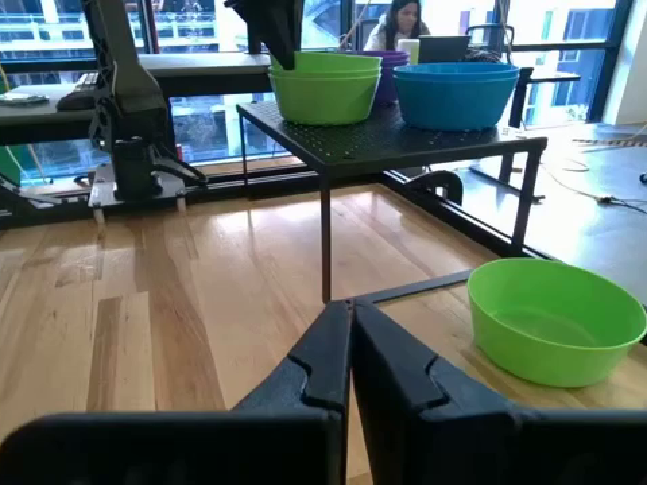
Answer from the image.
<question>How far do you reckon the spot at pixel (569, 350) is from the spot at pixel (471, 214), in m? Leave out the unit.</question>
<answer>0.290</answer>
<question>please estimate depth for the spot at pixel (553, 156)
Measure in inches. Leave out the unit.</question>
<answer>159.1</answer>
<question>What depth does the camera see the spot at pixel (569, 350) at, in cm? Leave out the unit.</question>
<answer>28.1</answer>
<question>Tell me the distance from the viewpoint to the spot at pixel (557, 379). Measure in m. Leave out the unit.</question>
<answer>0.301</answer>
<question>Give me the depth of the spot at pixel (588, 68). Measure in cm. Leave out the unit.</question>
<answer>455.9</answer>
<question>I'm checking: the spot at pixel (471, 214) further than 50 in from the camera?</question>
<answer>nope</answer>
